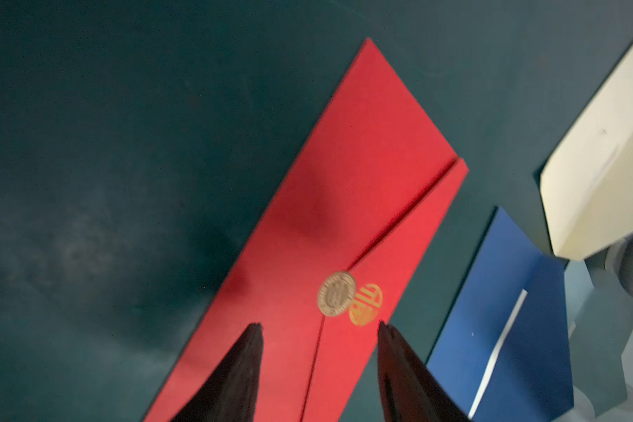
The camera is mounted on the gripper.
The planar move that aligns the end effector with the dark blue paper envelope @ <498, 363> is 0.177 metres right and 0.153 metres down.
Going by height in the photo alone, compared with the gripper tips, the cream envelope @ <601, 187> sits higher.
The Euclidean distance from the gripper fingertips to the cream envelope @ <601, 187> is 0.387 metres.
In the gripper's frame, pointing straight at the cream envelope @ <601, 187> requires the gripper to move down.
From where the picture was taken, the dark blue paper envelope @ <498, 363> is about 0.237 metres away.
